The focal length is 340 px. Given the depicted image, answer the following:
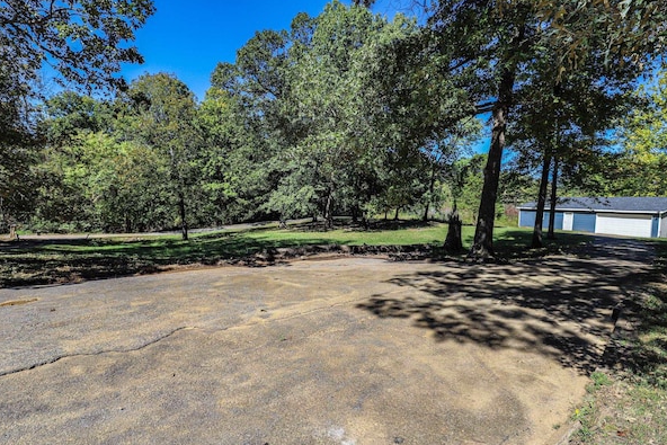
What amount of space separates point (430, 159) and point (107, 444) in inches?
476

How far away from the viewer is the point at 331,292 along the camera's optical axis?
6.22 metres

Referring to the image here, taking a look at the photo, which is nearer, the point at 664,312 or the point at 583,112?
the point at 664,312

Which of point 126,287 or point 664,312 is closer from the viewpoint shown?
point 664,312

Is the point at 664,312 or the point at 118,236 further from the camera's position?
the point at 118,236

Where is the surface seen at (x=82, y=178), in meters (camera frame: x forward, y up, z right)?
(17.53, 2.24, -12.72)

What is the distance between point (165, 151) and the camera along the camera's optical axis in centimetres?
1633

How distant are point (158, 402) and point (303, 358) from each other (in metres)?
1.34

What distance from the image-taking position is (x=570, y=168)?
1479 centimetres

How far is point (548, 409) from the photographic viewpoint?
275 centimetres

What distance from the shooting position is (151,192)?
55.6 feet

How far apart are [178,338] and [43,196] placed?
757 centimetres

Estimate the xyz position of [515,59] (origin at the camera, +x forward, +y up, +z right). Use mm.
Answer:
(6356, 3068, 3416)

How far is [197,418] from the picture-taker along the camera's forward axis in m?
2.57

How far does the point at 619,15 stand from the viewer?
105 inches

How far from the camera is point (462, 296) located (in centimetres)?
580

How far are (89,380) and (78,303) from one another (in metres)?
2.87

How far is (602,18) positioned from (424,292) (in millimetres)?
4477

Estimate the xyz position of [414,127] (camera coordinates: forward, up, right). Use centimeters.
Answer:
(909, 253, 215)

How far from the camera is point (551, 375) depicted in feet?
10.7

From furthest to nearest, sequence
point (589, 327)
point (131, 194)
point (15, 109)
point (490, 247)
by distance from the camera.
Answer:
point (131, 194), point (490, 247), point (15, 109), point (589, 327)

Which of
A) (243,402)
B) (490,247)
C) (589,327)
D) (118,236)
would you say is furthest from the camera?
(118,236)

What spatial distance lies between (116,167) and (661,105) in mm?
35154
